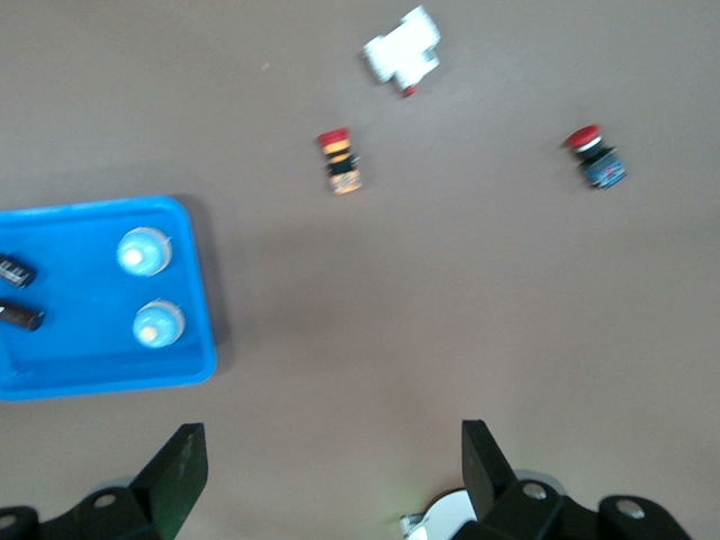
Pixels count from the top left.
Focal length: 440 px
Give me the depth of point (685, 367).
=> 0.643 m
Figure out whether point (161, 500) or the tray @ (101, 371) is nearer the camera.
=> point (161, 500)
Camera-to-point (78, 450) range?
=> 0.671 m
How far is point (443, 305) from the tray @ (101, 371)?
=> 0.504 m
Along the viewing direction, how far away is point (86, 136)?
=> 0.554 m
